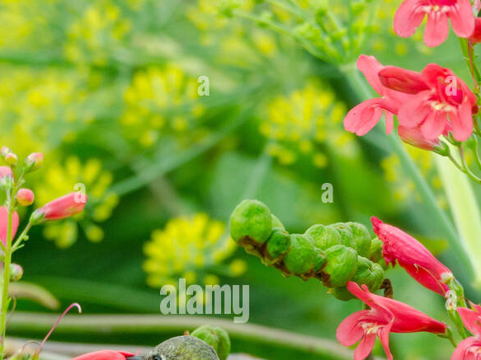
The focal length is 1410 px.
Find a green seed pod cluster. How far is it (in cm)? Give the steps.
Location: (311, 249)
Edges: (230, 223), (383, 272)
Size in pixels = √((383 − 230)² + (272 − 223)²) = 161 px
Physical size ≈ 5.0 cm
Distance from the camera = focal length × physical size ÷ size in pixels = 1410 × 5.0 ÷ 161 = 43.8 cm
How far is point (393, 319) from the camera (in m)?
0.459
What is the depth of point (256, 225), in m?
0.439
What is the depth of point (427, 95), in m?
0.423
